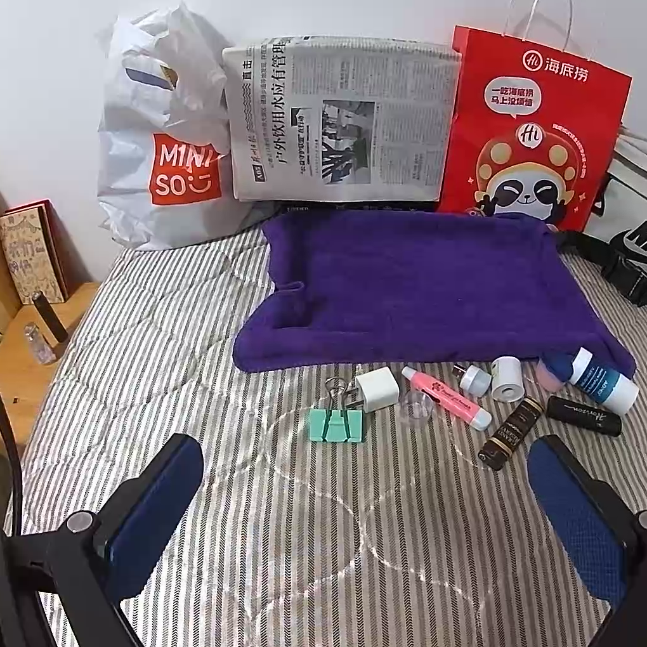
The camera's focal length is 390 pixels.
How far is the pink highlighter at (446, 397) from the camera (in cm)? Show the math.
Real size ≈ 8.9 cm
Edges: (403, 370), (489, 425)
Size in the image = sqrt((489 - 403)^2 + (425 - 370)^2) = 102 px
Depth = focal length * real size / size in the image = 390 * 8.9 / 102 = 34.0 cm
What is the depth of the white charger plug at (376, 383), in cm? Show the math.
Real size ≈ 3.2 cm
Edges: (372, 370), (384, 407)
Size in the image = sqrt((384 - 372)^2 + (407 - 370)^2) = 39 px
Depth = focal length * real size / size in the image = 390 * 3.2 / 39 = 32.0 cm
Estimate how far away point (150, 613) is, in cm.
18.5
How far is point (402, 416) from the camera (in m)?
0.32
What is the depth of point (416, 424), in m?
0.31
